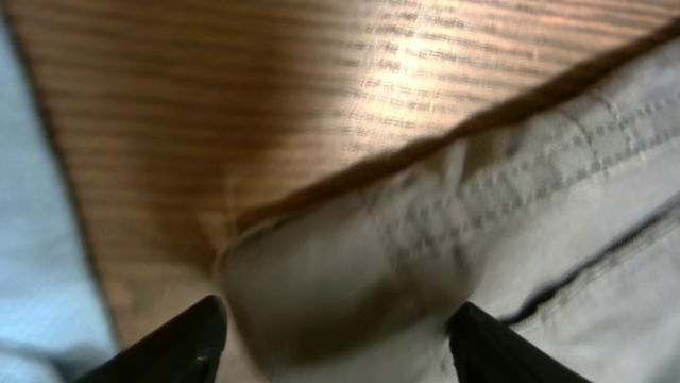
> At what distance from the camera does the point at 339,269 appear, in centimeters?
It's about 9.4 centimeters away.
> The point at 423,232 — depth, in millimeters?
93 millimeters, roughly.
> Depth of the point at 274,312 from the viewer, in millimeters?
97 millimeters.
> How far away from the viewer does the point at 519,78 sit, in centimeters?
It's roughly 8.8 centimeters from the lens.
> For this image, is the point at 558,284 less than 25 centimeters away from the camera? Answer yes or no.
Yes
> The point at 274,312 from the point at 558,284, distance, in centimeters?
Roughly 8.8 centimeters in a straight line.
